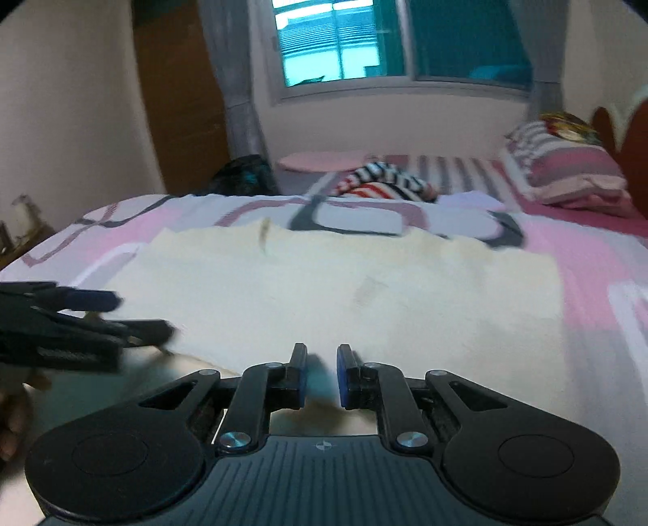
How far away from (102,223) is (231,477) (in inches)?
22.59

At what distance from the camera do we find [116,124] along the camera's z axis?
1.724 m

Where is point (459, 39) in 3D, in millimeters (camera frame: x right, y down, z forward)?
(772, -1380, 1182)

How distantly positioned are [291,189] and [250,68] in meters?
1.004

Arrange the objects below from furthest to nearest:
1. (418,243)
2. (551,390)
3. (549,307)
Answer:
(418,243)
(549,307)
(551,390)

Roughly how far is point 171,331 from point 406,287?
0.172 m

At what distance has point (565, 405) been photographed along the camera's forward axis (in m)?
0.111

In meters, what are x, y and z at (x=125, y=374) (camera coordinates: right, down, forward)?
(-0.136, 0.065, 0.163)

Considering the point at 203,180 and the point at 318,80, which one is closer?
the point at 318,80

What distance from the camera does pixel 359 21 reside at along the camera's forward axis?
1.316 metres

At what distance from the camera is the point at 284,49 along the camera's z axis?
1.534m

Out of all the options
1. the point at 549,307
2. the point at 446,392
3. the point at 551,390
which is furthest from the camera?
the point at 549,307

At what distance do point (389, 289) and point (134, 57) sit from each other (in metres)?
2.796

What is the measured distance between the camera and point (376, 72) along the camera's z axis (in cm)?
148.8

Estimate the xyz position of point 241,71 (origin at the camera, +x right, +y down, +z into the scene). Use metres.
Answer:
(-0.520, -1.283, 1.488)

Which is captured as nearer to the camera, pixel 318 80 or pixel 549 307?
pixel 549 307

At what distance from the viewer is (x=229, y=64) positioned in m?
1.428

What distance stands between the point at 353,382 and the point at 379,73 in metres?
1.917

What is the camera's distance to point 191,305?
0.221 meters

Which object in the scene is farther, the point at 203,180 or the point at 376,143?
the point at 203,180

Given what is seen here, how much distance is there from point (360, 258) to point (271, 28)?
1.993 m

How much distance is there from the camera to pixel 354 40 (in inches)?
55.43

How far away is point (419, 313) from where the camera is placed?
0.615ft
